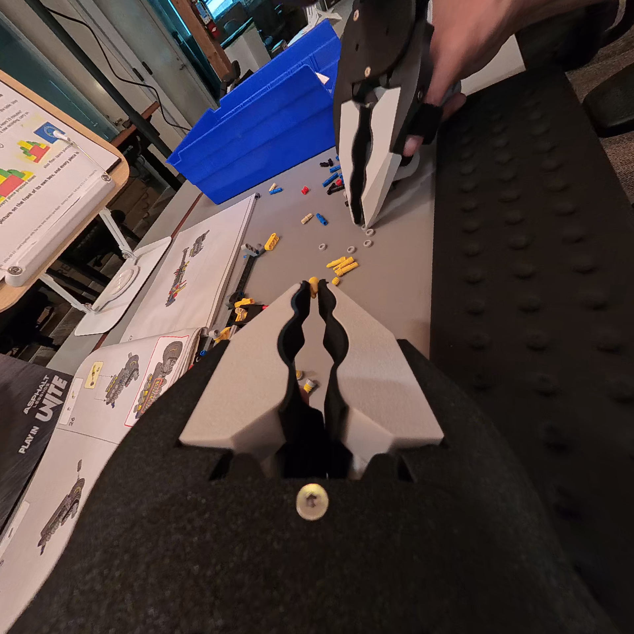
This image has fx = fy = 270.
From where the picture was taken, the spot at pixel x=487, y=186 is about 191 millimetres away.
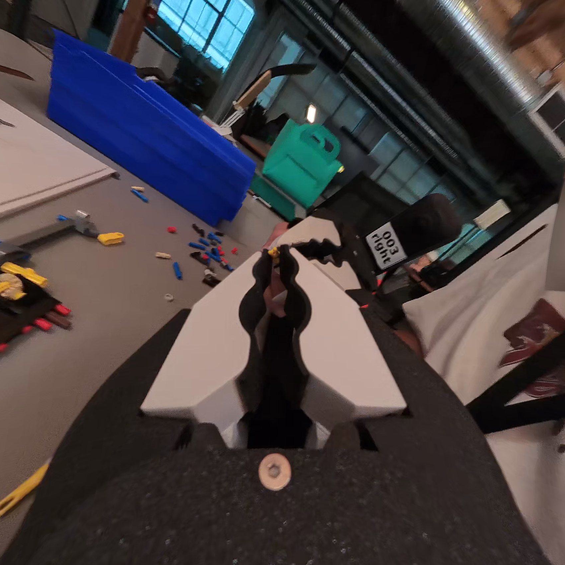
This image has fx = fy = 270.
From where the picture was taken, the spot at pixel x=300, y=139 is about 1196 millimetres away.
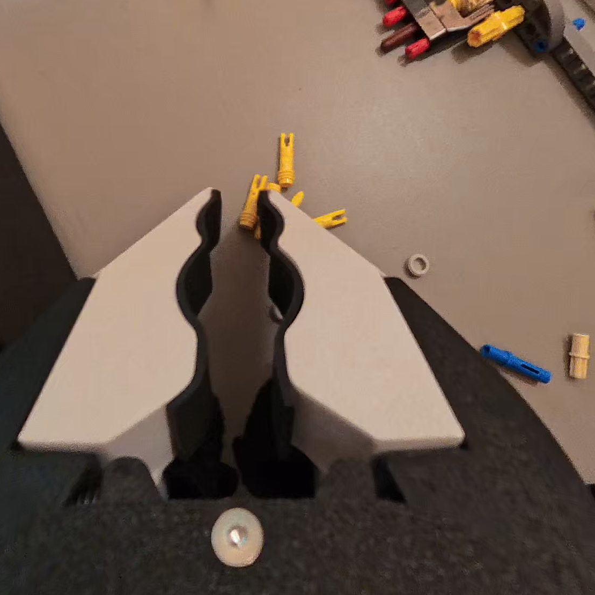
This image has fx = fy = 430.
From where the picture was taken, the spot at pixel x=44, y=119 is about 140 millimetres away.
